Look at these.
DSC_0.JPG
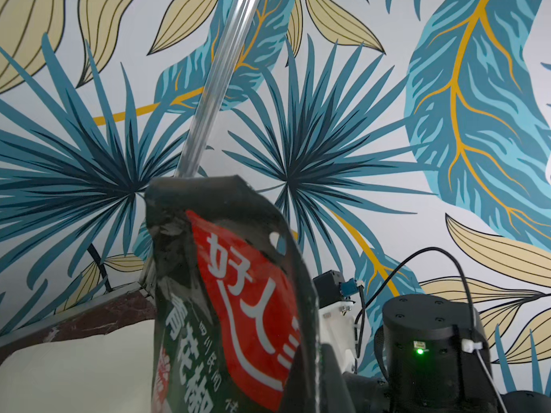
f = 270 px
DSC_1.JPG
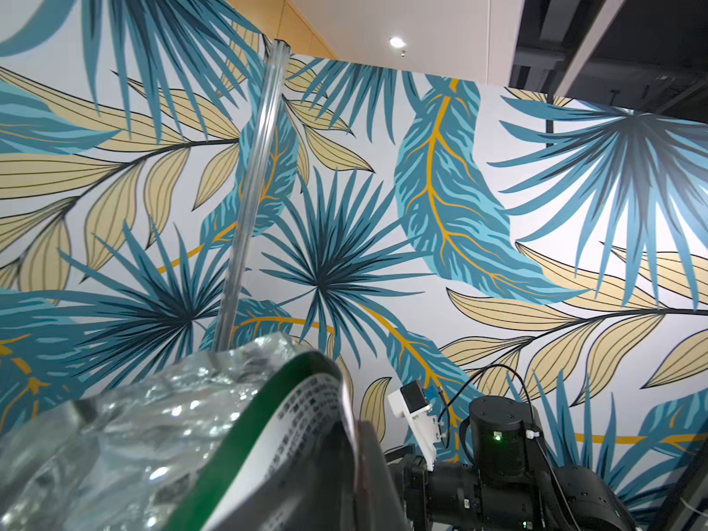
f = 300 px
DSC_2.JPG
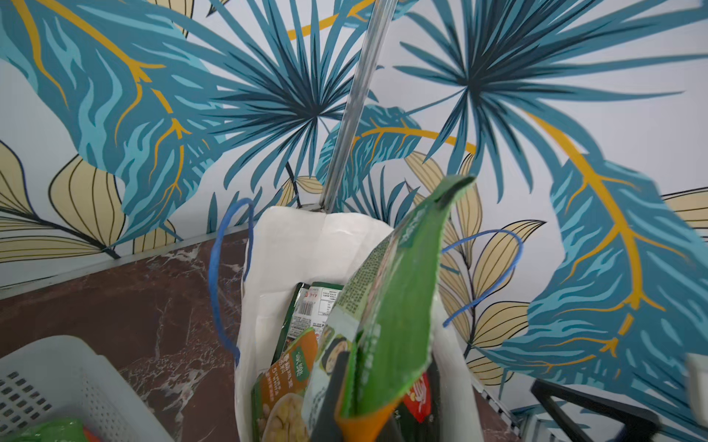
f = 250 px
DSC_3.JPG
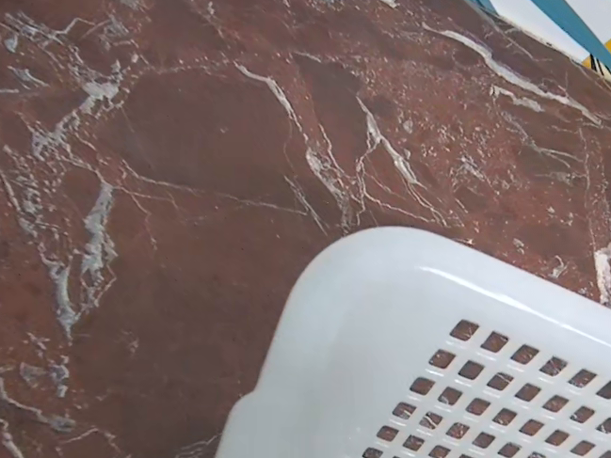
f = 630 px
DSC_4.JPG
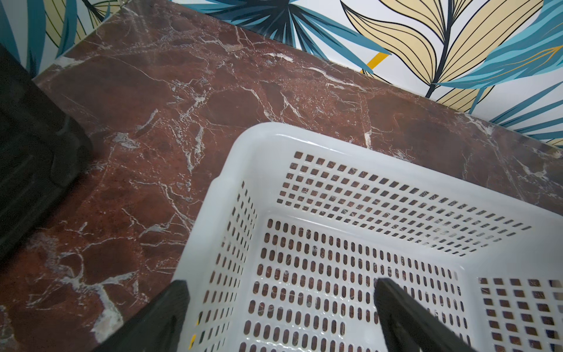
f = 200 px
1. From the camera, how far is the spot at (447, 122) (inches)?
15.6 in
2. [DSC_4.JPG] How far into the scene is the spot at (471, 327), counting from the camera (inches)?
8.9 in
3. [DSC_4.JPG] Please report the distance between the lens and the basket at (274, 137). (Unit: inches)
6.3 in
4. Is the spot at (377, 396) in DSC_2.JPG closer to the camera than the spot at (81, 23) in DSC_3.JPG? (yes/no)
yes
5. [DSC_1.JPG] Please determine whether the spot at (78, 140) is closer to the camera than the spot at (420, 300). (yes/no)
yes
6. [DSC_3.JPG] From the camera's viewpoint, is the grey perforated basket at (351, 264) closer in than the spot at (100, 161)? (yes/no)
yes
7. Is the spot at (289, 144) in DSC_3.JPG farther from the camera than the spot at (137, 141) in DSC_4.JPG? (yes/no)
yes
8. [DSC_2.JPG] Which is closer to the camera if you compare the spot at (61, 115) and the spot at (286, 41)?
the spot at (61, 115)
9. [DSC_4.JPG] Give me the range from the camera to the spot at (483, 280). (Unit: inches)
9.5 in
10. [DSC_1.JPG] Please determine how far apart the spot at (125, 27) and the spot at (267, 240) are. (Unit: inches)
18.2 in
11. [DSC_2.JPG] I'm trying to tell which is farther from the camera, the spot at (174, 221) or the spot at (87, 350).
the spot at (174, 221)
